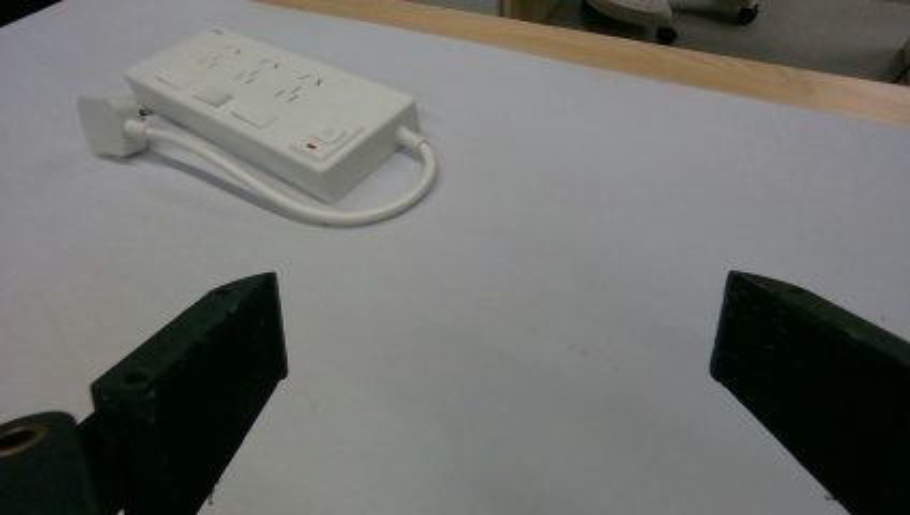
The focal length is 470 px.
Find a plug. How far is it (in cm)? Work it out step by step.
Location: (106, 112)
Endpoints: (112, 99), (112, 155)
Apparent span = 155 - 99 = 56 px
Actual span ~ 3.7 cm
Distance from the camera = focal length * actual span / apparent span = 470 * 3.7 / 56 = 31.1 cm
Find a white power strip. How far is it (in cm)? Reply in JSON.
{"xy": [301, 116], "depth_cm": 28.9}
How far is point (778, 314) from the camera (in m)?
0.078
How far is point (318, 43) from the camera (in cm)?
40.5
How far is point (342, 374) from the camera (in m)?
0.204
